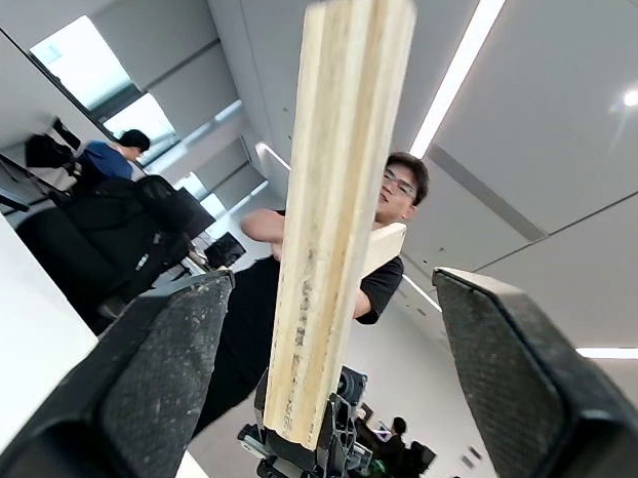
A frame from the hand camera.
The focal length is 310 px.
* **estimated depth of point <198, 351>:** 8 cm.
* **depth of the wood strip at <336, 197>:** 13 cm.
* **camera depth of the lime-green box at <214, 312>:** No lime-green box in this image.
